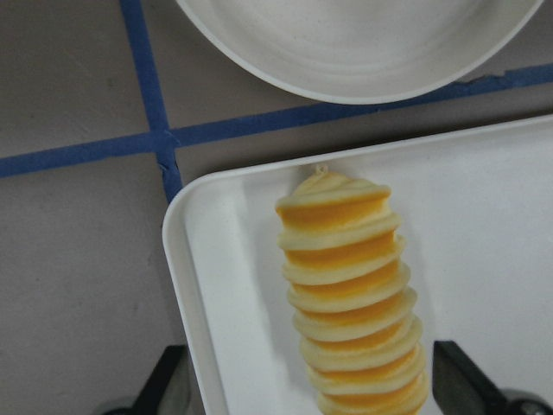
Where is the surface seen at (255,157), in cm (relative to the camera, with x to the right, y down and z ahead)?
(-1.2, -2.7, 21.6)

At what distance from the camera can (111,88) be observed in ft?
0.663

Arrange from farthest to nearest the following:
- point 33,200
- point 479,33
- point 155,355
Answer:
1. point 155,355
2. point 33,200
3. point 479,33

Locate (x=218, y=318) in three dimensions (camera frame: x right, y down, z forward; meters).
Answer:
(-0.035, 0.065, 0.235)

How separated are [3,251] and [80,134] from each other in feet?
0.260

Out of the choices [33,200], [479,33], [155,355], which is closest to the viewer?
[479,33]

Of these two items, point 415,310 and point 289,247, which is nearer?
point 289,247

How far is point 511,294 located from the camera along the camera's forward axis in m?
0.244

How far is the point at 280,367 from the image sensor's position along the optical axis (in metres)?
0.247

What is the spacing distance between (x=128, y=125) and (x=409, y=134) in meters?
0.149

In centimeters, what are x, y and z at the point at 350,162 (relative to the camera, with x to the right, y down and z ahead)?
(3.9, -2.4, 21.7)

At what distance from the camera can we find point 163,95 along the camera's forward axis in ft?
0.672

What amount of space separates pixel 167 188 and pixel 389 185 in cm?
12.1

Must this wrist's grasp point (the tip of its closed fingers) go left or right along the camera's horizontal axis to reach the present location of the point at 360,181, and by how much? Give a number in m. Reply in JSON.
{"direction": "right", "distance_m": 0.030}

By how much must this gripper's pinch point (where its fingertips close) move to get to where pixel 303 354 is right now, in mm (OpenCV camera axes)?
(2, 21, 55)

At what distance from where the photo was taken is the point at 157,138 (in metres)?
0.210

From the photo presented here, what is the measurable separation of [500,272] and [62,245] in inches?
9.95

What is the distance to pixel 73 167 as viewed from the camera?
210mm

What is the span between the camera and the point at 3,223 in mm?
215

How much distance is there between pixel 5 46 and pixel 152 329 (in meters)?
0.167

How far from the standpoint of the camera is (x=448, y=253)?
23.5cm

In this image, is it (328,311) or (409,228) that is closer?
(328,311)

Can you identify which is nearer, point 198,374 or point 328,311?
point 328,311

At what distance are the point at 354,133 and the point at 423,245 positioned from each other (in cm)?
7.7

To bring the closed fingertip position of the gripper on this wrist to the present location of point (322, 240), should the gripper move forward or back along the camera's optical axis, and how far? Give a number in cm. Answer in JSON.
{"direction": "forward", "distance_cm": 2.5}

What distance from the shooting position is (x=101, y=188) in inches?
8.42

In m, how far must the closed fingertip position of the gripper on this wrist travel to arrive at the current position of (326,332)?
0.039
